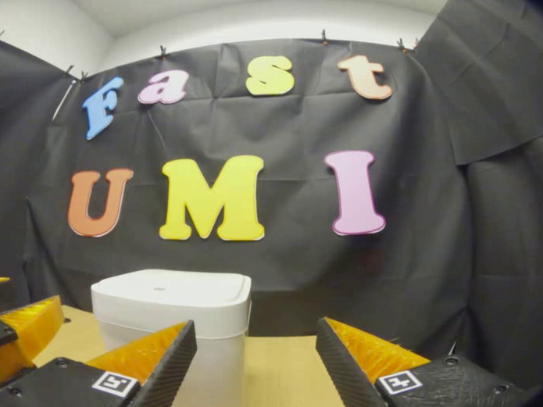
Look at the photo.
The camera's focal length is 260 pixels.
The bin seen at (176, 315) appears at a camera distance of 9.2 in.
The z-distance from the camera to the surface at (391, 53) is 33.5 in.
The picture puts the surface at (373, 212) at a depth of 28.6 in.
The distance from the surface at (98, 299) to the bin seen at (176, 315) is 4.2 in.
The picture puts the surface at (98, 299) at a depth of 9.0 in.
